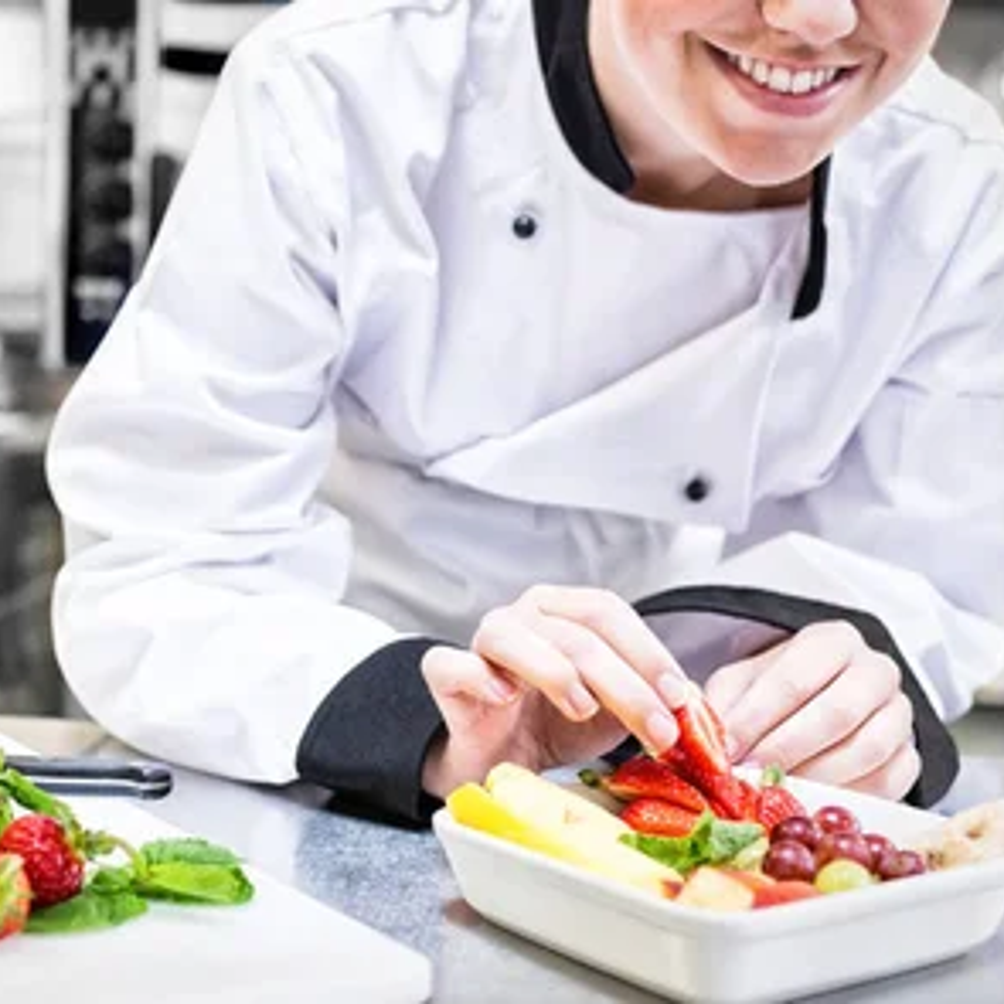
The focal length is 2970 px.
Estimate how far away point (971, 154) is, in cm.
142.0
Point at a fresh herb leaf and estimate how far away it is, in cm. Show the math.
Position in the image: (699, 845)
Edge pixels: (624, 842), (760, 835)
Span in the image = sqrt((760 - 624)^2 + (842 - 835)^2) = 136 px
Actual span ≈ 4.7 cm
Depth = focal length * actual span / span in the image = 2970 * 4.7 / 136 = 102.6 cm
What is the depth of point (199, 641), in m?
1.301
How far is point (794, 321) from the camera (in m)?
1.398
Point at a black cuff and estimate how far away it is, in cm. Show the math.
Position in the image: (804, 617)
Edge pixels: (672, 590), (961, 757)
Span in the image = sqrt((961 - 672)^2 + (757 - 590)^2) = 334 px
Actual span ≈ 14.3 cm
Depth = focal length * actual span / span in the image = 2970 * 14.3 / 334 = 127.2 cm
